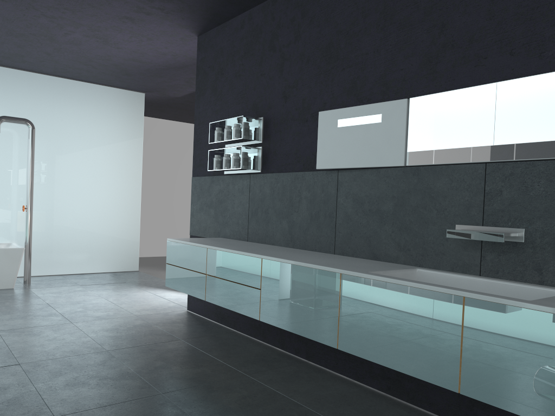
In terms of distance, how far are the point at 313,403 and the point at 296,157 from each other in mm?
2367

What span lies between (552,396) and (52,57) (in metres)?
8.28

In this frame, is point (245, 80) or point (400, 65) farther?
point (245, 80)

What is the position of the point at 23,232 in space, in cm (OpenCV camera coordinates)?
(-467, 26, 885)

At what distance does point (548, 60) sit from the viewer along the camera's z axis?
9.81 feet

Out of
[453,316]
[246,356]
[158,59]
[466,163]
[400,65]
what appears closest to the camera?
[453,316]

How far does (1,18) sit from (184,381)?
5313 millimetres

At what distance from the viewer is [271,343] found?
517cm

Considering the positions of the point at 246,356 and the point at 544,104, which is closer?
the point at 544,104

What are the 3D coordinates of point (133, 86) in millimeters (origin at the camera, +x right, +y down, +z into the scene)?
(-2884, -2649, 9632)

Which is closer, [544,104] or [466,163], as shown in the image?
[544,104]

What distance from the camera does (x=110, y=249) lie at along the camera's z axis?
9849 millimetres

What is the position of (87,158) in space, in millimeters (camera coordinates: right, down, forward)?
(-3749, -1185, 9483)

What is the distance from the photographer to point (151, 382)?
398cm

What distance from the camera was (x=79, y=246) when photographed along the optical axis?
9463mm

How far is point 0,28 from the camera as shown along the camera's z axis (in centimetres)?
661

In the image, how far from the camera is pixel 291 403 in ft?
12.1

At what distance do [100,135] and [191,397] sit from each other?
7247mm

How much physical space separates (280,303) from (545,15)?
2694mm

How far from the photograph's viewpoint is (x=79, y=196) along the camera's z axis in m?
9.42

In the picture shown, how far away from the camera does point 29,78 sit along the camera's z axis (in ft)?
28.8

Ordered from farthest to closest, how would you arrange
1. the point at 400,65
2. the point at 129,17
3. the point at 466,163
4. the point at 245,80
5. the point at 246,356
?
the point at 129,17, the point at 245,80, the point at 246,356, the point at 400,65, the point at 466,163

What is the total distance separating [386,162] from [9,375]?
3.59 meters
